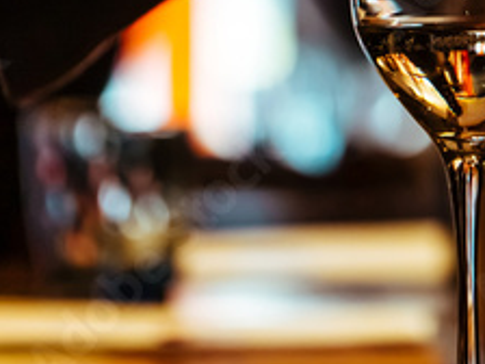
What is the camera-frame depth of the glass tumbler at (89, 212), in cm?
244.4
